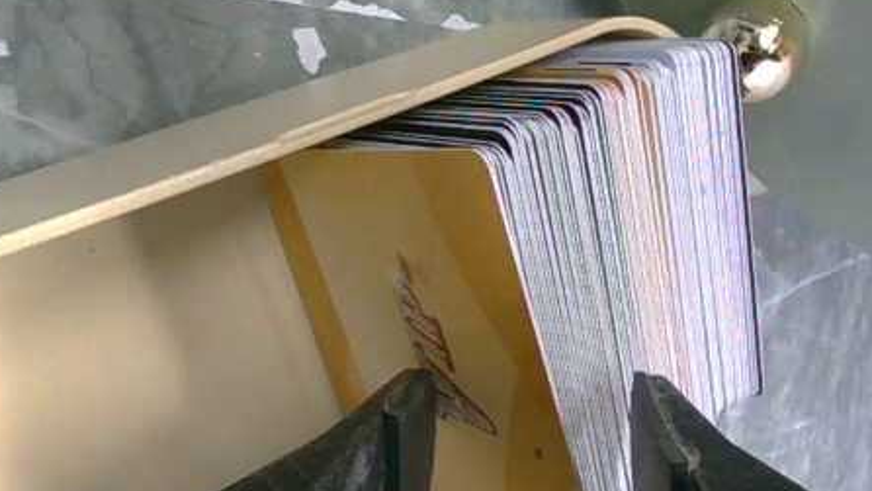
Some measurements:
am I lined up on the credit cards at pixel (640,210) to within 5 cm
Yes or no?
Yes.

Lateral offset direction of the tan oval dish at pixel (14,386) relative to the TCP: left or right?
left

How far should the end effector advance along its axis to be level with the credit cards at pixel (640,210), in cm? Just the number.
3.1

